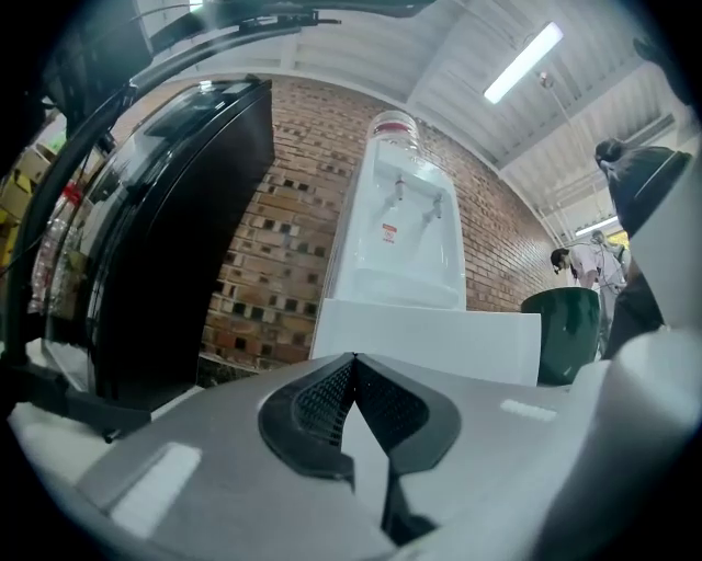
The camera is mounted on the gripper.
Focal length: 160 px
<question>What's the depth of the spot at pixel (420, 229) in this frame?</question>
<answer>Depth: 36.9 centimetres.</answer>
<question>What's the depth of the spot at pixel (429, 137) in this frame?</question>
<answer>Depth: 119.0 centimetres.</answer>
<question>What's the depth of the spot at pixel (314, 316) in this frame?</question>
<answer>Depth: 59.9 centimetres.</answer>
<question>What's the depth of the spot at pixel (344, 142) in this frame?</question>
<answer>Depth: 84.2 centimetres.</answer>
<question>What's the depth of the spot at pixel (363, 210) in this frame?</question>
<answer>Depth: 29.8 centimetres.</answer>
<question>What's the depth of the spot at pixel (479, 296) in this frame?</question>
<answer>Depth: 91.1 centimetres.</answer>
